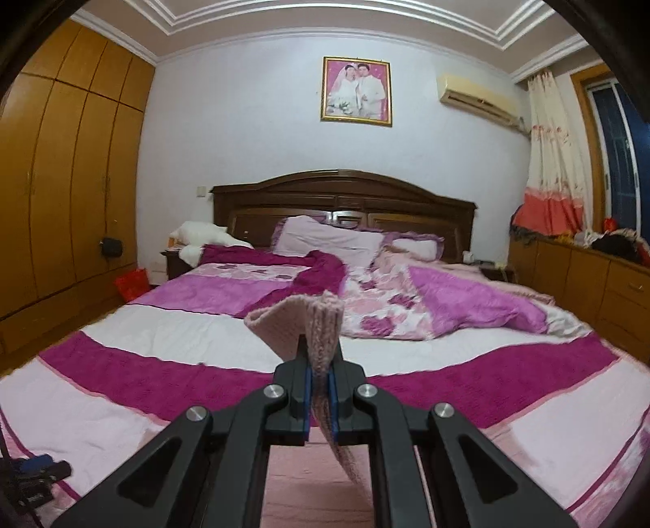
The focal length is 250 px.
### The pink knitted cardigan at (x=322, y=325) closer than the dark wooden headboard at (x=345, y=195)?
yes

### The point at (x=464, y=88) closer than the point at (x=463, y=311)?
no

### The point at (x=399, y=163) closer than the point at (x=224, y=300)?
no

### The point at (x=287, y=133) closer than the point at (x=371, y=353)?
no

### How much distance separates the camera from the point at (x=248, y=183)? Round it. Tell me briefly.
1.8 meters, roughly.

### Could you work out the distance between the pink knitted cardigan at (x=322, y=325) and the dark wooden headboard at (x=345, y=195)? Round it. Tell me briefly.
Just about 1.8 meters.

